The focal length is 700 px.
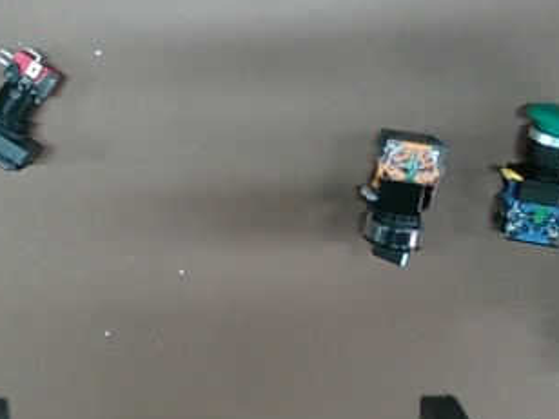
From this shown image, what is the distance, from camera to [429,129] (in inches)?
16.44

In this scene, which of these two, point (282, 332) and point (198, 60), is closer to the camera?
point (198, 60)

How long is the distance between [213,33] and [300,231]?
13.2 cm

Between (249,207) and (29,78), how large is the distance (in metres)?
0.15

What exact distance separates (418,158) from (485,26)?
0.279 feet

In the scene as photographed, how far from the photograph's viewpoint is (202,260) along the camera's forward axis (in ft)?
1.47

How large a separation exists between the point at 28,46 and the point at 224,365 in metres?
0.24

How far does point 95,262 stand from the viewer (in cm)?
44.7

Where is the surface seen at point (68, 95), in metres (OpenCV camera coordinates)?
(-0.126, -0.068, 0.410)

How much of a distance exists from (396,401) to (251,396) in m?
0.10

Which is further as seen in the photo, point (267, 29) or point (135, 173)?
point (135, 173)

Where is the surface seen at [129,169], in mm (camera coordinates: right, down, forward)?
(-92, -25, 426)

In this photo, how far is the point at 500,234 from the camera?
441 mm

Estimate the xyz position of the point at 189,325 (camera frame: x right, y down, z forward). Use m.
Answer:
(-0.059, 0.075, 0.463)

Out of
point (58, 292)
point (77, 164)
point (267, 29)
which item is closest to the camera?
point (267, 29)

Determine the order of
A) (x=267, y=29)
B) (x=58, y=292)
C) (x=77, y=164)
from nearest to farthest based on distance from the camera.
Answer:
(x=267, y=29)
(x=77, y=164)
(x=58, y=292)

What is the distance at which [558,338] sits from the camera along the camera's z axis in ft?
1.53

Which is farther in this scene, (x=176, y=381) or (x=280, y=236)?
(x=176, y=381)

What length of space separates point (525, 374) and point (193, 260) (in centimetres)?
23.2

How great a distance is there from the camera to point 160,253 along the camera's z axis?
1.459ft

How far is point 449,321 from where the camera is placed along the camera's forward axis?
46.1cm

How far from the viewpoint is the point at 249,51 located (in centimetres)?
40.2

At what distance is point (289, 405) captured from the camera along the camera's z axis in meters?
0.48
